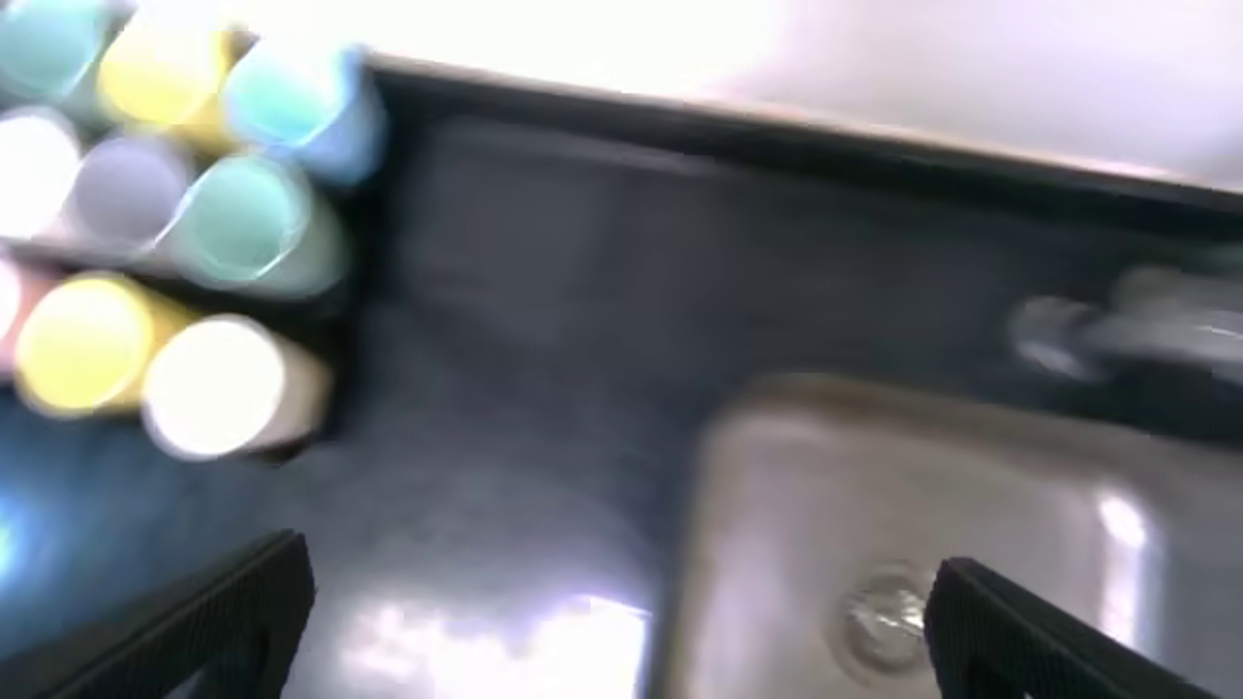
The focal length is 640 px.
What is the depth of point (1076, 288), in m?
0.40
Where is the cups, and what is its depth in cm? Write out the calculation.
Location: (224, 385)
Endpoints: (224, 315), (245, 453)
Size in pixels = sqrt((245 - 224)^2 + (453 - 315)^2) = 140 px
Actual size: about 7.9 cm
Distance from the camera = focal length * actual size / size in pixels = 640 * 7.9 / 140 = 36.1 cm
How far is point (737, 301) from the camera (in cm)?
41.8
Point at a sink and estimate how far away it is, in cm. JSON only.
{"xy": [777, 505], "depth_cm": 40.6}
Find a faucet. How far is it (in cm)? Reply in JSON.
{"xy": [1127, 331], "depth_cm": 38.4}
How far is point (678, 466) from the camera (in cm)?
41.3
